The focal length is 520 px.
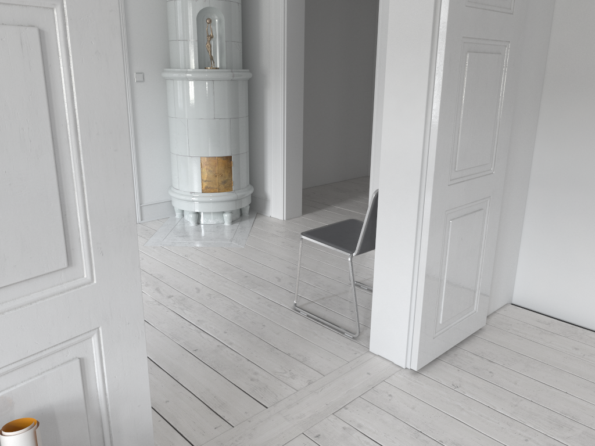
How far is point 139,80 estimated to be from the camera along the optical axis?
4.38m

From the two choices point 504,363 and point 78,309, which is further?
point 504,363

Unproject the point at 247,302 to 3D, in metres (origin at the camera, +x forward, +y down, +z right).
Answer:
(3.12, 0.49, -0.30)

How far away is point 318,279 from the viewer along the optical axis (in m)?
3.47

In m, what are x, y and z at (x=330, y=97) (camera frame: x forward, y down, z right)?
(6.04, -1.45, 0.39)

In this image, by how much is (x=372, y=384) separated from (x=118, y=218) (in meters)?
1.54

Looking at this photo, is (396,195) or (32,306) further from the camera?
(396,195)

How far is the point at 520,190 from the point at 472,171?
737 millimetres

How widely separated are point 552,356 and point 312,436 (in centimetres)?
135

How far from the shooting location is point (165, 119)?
183 inches

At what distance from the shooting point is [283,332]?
277 centimetres

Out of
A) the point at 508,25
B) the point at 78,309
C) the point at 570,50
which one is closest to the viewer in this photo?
the point at 78,309

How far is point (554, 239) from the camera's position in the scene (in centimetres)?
294

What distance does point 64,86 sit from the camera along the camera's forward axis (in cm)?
105

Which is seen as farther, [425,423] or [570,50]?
[570,50]

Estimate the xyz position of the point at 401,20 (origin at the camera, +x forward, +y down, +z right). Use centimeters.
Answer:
(211, -82, 42)

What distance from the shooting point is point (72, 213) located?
1118 mm

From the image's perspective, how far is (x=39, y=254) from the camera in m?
1.07

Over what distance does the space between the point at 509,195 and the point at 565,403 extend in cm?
112

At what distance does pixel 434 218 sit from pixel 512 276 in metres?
1.20

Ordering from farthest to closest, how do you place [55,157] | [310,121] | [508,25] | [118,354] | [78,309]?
1. [310,121]
2. [508,25]
3. [118,354]
4. [78,309]
5. [55,157]

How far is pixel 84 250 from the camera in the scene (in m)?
1.15

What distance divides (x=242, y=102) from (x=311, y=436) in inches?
122
